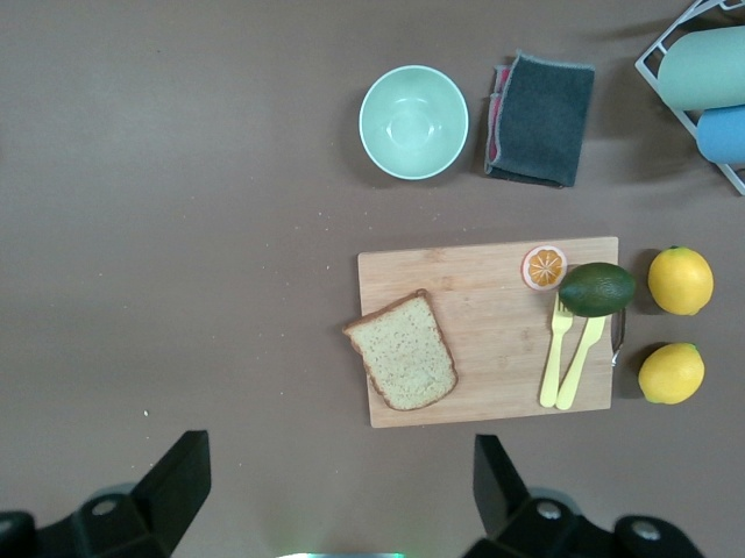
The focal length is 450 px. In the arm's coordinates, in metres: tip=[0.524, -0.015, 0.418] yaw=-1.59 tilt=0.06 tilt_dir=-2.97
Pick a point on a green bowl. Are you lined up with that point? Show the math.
Green bowl: at (414, 111)
Where the gripper would land: (359, 270)
Gap right in the picture ≈ 0.068 m
Gap up in the picture ≈ 0.189 m
Picture right, in the arm's axes = (cos(yaw), sin(yaw)) = (cos(-1.59), sin(-1.59)) = (-0.019, -1.000)
Picture up, in the arm's axes = (-sin(yaw), cos(yaw)) = (1.000, -0.019)
Move = gap right × picture right + gap up × picture up = 0.068 × (-0.019, -1.000) + 0.189 × (1.000, -0.019) = (0.188, -0.072) m
Target = tip + move = (0.524, -0.015) + (0.188, -0.072) = (0.712, -0.087) m
Distance to move = √(0.188² + (-0.072)²) = 0.201 m
Lined up (within 0.02 m)? 0.201 ≥ 0.02, so no
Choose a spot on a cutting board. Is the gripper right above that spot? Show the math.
Cutting board: at (495, 320)
Where the gripper would land: (359, 270)
Gap right in the picture ≈ 0.173 m
Gap up in the picture ≈ -0.067 m
Picture right, in the arm's axes = (cos(yaw), sin(yaw)) = (cos(-1.59), sin(-1.59)) = (-0.019, -1.000)
Picture up, in the arm's axes = (-sin(yaw), cos(yaw)) = (1.000, -0.019)
Move = gap right × picture right + gap up × picture up = 0.173 × (-0.019, -1.000) + (-0.067) × (1.000, -0.019) = (-0.070, -0.172) m
Target = tip + move = (0.524, -0.015) + (-0.070, -0.172) = (0.454, -0.187) m
Distance to move = √((-0.070)² + (-0.172)²) = 0.186 m
Lined up (within 0.02 m)? 0.186 ≥ 0.02, so no
